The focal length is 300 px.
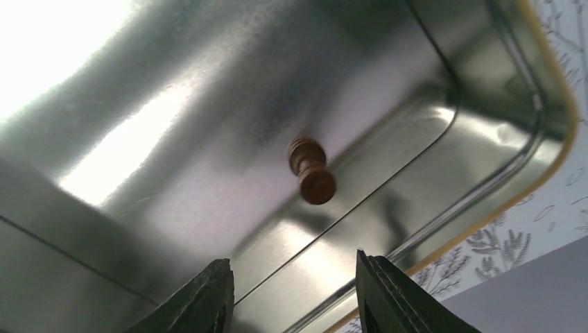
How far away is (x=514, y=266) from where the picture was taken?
18.4 centimetres

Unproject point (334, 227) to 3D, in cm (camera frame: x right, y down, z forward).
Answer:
(2.0, 3.0, 15.4)

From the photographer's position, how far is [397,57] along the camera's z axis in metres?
0.124

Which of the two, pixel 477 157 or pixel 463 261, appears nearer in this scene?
pixel 477 157

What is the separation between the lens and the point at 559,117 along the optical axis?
140 mm

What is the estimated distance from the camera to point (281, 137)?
0.434 feet

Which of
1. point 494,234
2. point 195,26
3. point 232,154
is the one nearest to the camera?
point 195,26

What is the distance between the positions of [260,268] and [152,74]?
0.350 feet

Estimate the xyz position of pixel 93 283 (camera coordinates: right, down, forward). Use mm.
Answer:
(-102, 58, 149)

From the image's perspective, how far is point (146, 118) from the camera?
122 millimetres

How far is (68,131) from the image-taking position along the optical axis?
0.120 meters

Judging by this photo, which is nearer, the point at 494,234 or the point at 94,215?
the point at 94,215

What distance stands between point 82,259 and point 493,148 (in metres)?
0.207

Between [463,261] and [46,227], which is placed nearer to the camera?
[46,227]

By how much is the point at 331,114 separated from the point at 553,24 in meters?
0.102

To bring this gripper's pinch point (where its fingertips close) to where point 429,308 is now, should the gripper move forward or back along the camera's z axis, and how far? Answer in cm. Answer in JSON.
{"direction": "back", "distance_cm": 3.4}

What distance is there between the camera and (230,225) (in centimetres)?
14.8

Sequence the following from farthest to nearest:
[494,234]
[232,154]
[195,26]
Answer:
1. [494,234]
2. [232,154]
3. [195,26]

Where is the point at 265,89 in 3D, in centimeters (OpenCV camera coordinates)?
(-1.2, -3.3, 12.3)

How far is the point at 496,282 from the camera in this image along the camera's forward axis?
7.41 inches

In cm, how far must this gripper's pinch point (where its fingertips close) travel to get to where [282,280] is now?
7.4

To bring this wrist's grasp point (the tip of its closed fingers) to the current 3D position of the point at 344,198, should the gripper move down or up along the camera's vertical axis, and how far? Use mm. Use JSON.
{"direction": "up", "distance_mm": 20}

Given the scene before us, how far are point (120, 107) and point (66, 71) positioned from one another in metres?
0.022

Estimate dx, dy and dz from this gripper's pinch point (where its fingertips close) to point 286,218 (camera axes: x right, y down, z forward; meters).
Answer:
(-0.007, -0.009, 0.054)

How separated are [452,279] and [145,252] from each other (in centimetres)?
17.7

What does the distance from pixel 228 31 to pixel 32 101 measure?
0.081 m

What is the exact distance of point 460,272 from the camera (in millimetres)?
181
